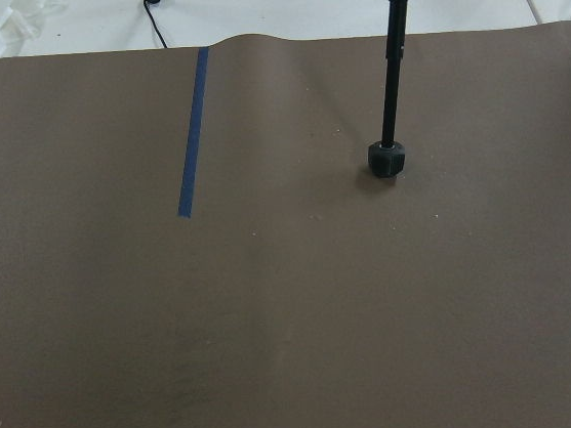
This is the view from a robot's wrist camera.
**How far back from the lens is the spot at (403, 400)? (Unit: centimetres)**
28.1 cm.

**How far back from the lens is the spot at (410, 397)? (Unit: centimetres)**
28.1 cm.

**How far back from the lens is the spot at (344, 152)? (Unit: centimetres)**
38.1 cm.

